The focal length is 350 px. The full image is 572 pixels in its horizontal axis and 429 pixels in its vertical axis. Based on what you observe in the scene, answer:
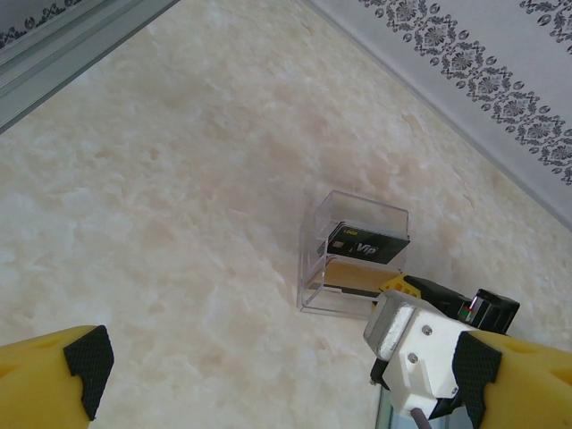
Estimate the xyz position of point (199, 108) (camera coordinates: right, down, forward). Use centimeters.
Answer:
(-9.3, -12.6, 40.6)

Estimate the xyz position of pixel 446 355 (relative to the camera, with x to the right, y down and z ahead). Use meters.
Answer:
(0.106, 0.087, 0.221)

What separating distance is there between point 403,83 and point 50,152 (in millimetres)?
523

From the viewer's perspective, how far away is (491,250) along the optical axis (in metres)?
0.535

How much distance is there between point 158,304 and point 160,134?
178 millimetres

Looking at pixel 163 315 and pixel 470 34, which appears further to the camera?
pixel 470 34

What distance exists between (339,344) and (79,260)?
269 mm

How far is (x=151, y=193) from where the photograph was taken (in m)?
0.350

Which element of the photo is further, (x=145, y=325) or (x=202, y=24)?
(x=202, y=24)

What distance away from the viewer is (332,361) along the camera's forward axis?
0.369m

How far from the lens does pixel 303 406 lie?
1.117 ft

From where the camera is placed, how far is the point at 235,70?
44.8 cm

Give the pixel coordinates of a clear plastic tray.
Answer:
(311,258)

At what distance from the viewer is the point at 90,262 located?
1.007 ft

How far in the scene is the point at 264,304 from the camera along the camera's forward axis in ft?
1.180

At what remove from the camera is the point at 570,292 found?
58.3 centimetres

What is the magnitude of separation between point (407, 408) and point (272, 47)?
45.7 cm

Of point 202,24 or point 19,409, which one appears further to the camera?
point 202,24
